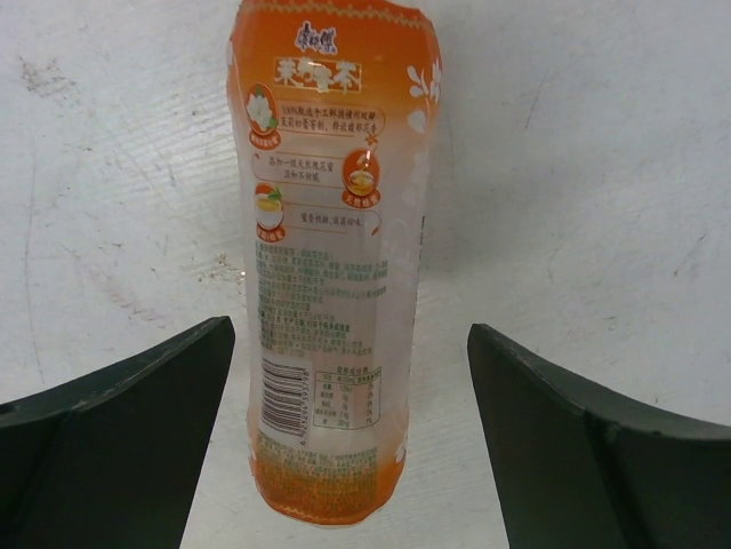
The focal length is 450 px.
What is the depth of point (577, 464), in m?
0.074
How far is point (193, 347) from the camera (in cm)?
11.8
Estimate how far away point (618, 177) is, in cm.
18.4
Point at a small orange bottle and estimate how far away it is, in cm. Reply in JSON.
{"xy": [334, 79], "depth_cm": 11.1}
